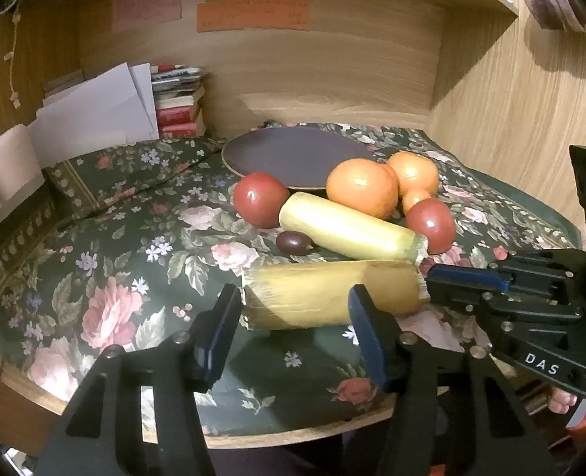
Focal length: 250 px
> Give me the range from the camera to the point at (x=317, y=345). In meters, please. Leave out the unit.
0.134
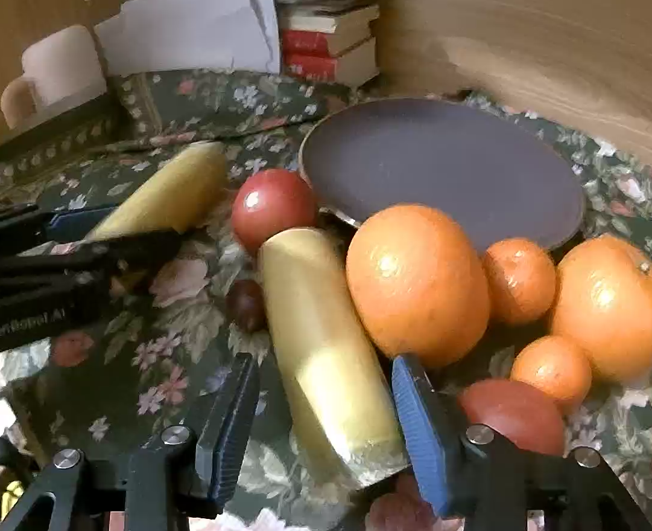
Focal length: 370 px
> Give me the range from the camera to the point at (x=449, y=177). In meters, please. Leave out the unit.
0.240
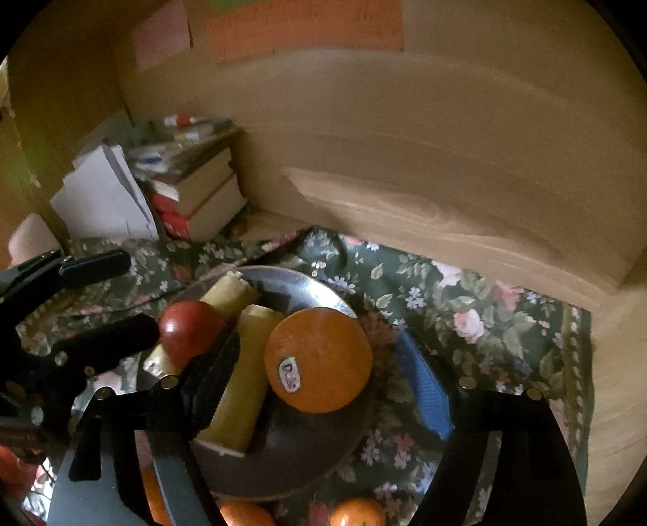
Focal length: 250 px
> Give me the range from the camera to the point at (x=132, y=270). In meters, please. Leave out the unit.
0.245
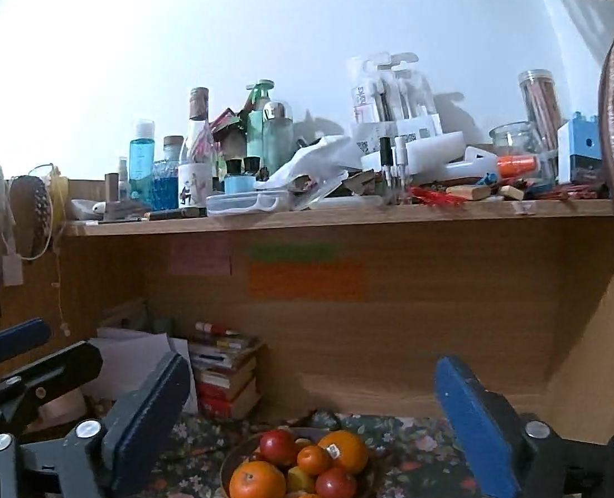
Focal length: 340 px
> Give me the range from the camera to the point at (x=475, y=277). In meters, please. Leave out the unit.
0.471
